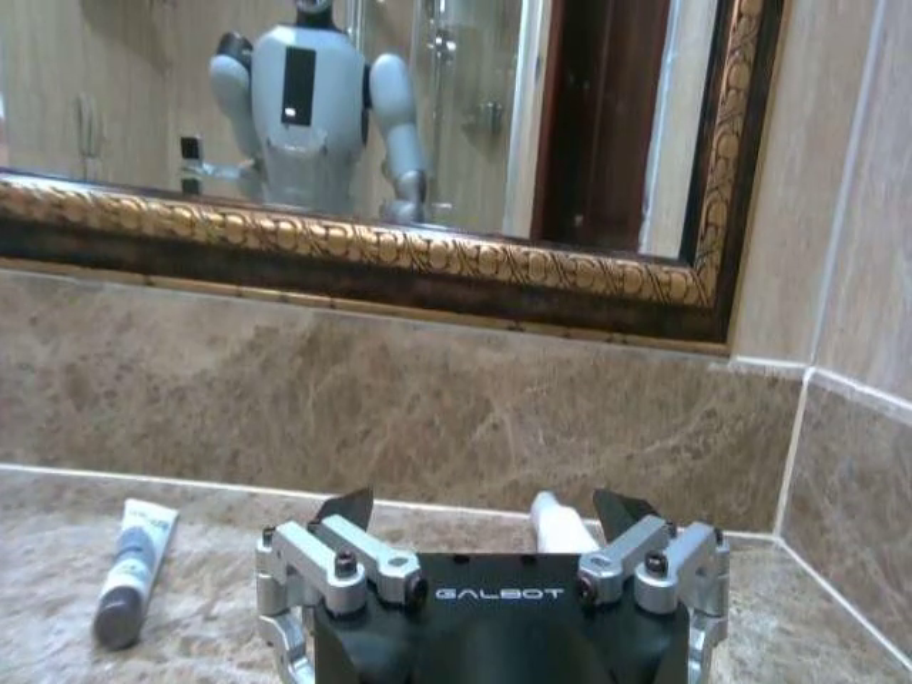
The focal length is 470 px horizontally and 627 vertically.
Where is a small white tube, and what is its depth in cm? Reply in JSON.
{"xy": [562, 533], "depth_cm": 33.2}
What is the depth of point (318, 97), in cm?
112.2
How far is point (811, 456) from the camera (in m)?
0.398
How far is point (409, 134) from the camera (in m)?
1.183
